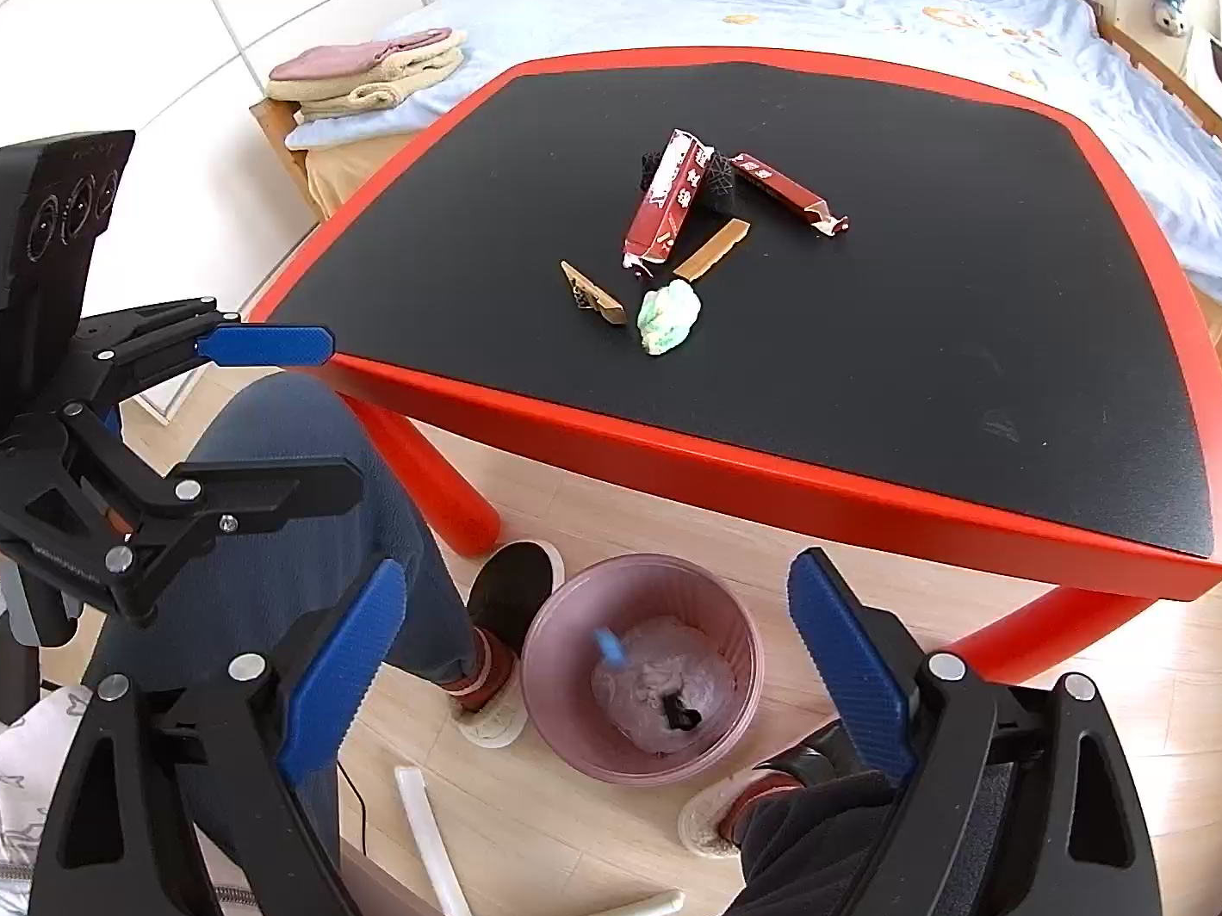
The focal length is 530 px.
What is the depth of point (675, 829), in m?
0.468
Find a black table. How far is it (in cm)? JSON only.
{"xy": [938, 342], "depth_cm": 21.5}
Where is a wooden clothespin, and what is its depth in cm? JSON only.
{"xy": [591, 298], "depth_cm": 26.8}
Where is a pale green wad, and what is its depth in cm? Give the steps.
Location: (666, 318)
Edge pixels: (655, 290), (681, 343)
Size in the image = √((681 - 655)² + (343 - 290)²) = 59 px
Real size ≈ 2.8 cm
Depth = focal length × real size / size in the image = 530 × 2.8 / 59 = 25.2 cm
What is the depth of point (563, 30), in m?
0.883
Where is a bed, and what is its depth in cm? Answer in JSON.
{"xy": [852, 15], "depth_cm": 71.3}
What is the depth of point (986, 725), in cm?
5.2
